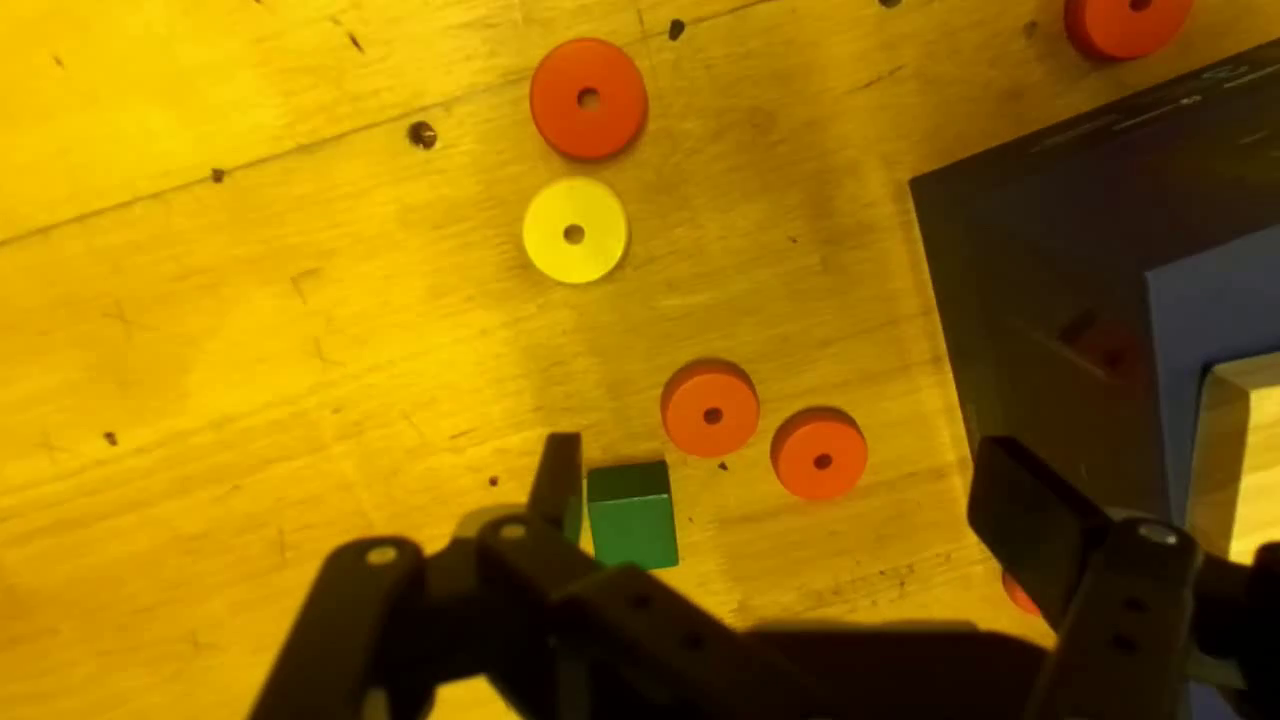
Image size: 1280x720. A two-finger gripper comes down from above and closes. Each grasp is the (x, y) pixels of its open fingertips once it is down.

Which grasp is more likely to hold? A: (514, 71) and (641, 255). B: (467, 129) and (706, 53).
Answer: B

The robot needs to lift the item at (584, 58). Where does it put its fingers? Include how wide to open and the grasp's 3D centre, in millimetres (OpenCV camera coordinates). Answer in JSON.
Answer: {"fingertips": [[500, 68], [672, 129]], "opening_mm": 58, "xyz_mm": [-18, -86, 238]}

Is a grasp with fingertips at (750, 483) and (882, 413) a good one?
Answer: Yes

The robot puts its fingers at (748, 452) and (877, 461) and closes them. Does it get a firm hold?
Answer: Yes

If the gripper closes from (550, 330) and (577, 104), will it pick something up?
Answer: No

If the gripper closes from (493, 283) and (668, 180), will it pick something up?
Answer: Yes

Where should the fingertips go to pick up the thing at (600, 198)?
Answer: [[494, 212], [655, 238]]

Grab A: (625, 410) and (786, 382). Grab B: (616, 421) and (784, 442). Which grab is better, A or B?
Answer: A

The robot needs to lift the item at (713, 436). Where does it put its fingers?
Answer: [[639, 412], [774, 409]]

